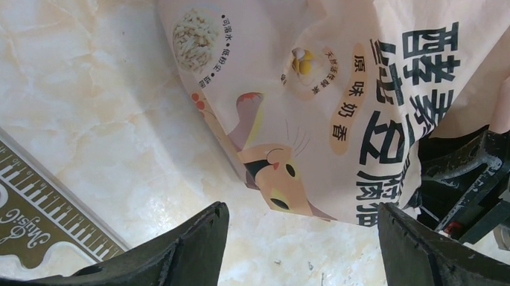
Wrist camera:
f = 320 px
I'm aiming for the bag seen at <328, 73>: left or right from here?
right
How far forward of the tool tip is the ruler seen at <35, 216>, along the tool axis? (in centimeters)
~1.8 cm
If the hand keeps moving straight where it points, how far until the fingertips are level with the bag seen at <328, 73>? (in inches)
~2.0 in
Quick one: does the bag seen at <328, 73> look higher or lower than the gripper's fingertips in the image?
higher
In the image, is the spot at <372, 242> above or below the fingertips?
below
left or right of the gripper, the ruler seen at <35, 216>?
left
